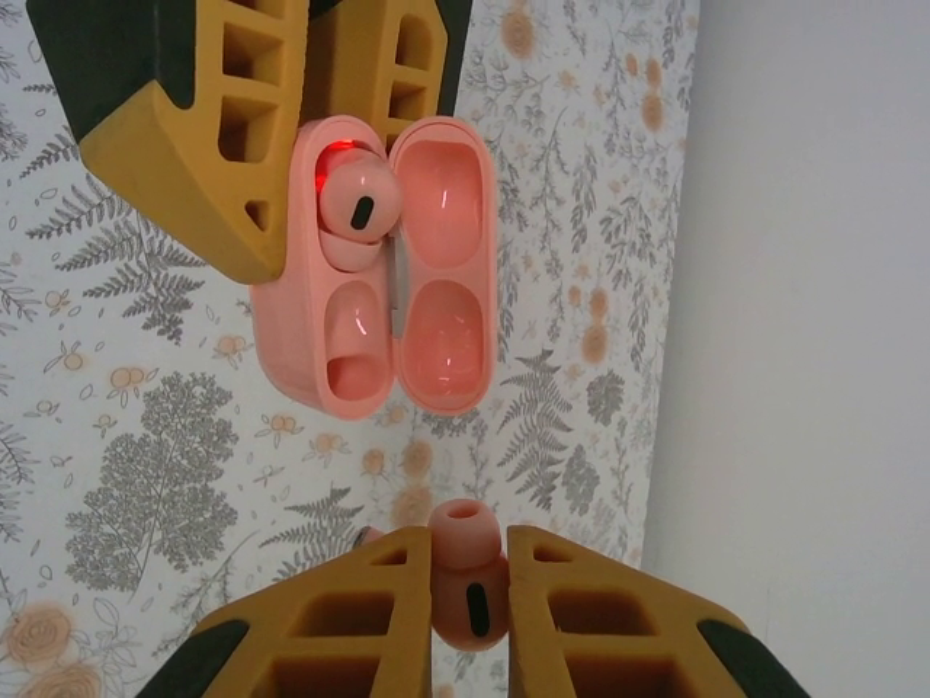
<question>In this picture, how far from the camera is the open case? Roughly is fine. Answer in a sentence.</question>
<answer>Its depth is about 12 centimetres.</answer>
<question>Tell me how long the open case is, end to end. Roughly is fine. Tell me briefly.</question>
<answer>6 centimetres end to end.</answer>
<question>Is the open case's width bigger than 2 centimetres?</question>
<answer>Yes.</answer>
